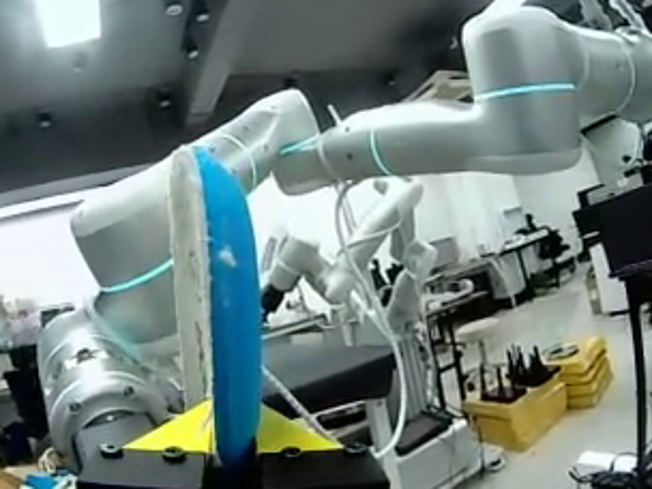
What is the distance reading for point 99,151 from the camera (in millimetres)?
4098

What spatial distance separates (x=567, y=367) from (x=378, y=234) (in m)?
1.47

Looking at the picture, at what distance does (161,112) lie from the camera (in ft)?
14.44

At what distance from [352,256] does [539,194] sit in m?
5.77

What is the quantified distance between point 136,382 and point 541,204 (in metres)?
6.84

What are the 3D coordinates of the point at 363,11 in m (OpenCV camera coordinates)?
(0.437, -2.185, 3.902)

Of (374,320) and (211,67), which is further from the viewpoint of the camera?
(211,67)

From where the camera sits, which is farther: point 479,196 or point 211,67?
point 479,196

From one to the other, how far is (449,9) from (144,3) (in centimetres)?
299.9

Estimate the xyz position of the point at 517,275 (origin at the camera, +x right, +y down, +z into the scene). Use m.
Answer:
(2.674, 0.420, 5.870)

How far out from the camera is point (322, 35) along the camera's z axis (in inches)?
163.20

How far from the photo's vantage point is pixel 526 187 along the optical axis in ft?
20.34

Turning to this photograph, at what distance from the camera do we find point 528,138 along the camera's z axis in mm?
428

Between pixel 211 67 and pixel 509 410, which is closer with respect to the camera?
pixel 509 410

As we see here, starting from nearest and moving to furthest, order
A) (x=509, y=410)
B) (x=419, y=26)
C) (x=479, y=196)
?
(x=509, y=410)
(x=419, y=26)
(x=479, y=196)

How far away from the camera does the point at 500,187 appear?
6114mm

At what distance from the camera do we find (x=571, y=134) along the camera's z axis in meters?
0.43

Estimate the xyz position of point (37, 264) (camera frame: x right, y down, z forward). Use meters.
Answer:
(-2.921, 0.218, 3.955)

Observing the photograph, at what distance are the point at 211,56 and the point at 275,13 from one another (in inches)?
30.71

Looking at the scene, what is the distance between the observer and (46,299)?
391.2 centimetres

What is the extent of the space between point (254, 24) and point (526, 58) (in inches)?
149.36

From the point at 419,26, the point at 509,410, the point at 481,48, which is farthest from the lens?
the point at 419,26

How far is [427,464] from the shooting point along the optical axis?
1573mm
